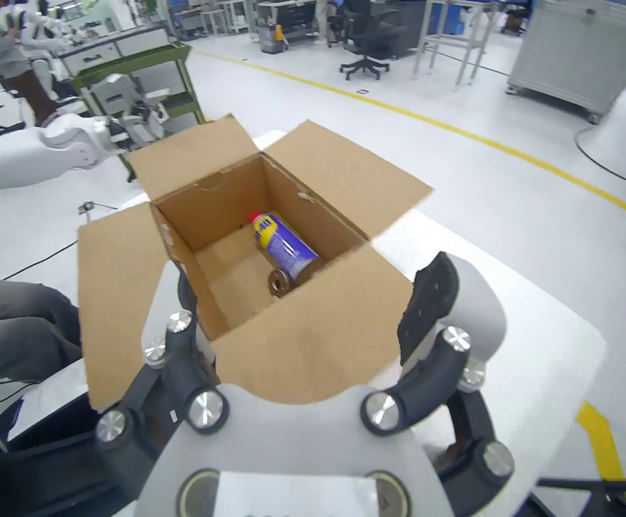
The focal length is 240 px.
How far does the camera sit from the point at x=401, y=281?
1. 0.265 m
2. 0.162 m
1. 0.265 m
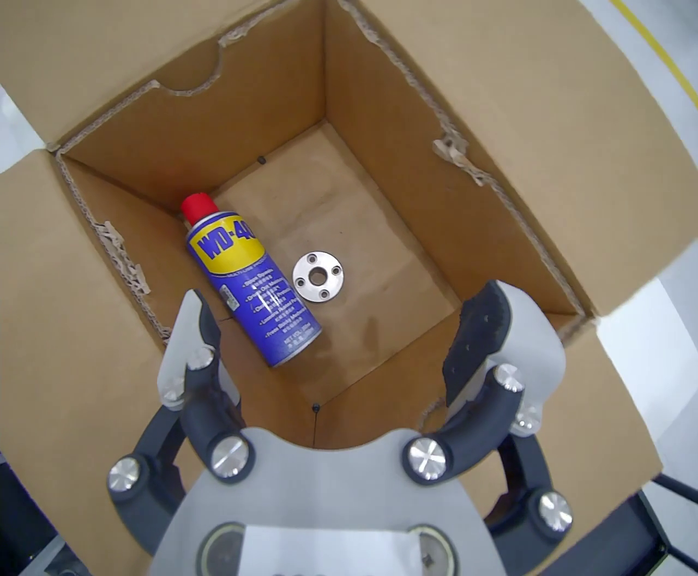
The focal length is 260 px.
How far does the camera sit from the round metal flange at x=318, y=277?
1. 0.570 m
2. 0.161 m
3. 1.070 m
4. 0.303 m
4. 0.303 m
